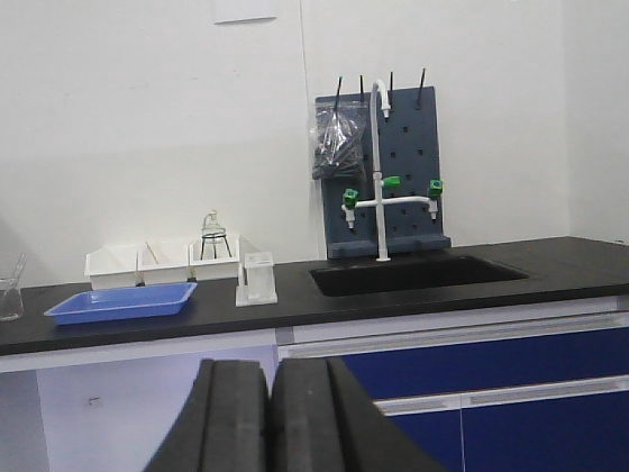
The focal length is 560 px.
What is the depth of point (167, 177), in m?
1.879
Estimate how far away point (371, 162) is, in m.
1.848
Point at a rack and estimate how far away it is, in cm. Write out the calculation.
Location: (256, 281)
Edge pixels: (239, 279), (274, 279)
Span in the image = 274 - 239 = 35 px
Real span ≈ 8.7 cm
Depth = focal length * real span / span in the image = 560 * 8.7 / 35 = 139.2 cm
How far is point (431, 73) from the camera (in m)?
1.871
